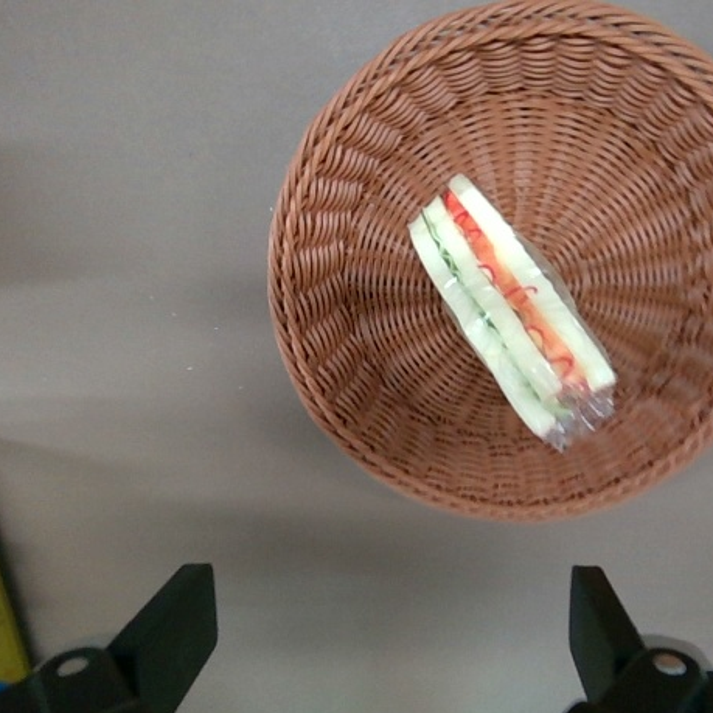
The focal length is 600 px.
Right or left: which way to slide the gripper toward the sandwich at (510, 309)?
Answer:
Right
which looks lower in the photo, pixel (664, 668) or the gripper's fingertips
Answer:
Pixel (664, 668)
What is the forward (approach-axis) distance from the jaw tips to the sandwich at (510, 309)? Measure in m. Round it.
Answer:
0.15 m
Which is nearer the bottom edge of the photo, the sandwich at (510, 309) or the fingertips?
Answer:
The fingertips
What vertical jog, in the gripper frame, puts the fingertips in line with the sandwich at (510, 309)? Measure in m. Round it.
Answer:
Up 0.06 m
